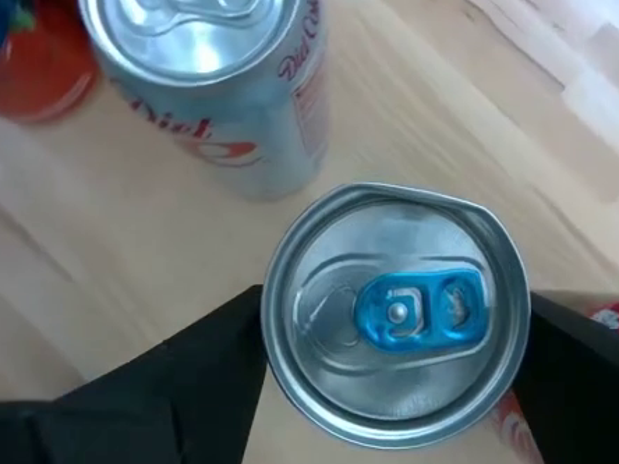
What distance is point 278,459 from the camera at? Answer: The camera is 21.8 cm from point 278,459.
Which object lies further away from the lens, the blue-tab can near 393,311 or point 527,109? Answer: Looks like point 527,109.
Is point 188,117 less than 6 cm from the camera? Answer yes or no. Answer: no
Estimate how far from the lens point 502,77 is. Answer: Point 502,77 sits about 37.9 cm away.
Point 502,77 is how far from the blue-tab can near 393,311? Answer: Straight line: 36.5 cm.
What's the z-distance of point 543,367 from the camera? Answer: Around 8.1 cm.
